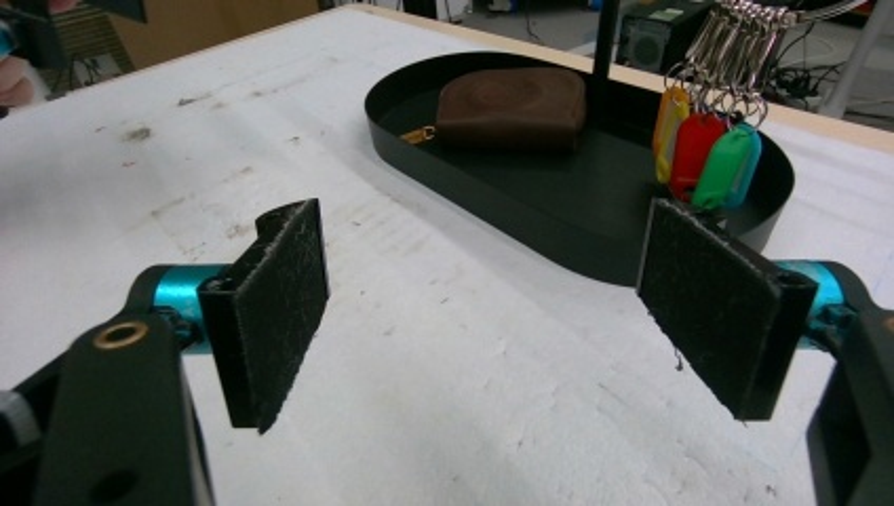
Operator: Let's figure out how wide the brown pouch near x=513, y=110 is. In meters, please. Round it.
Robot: 0.10
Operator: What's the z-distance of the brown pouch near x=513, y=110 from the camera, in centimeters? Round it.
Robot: 32
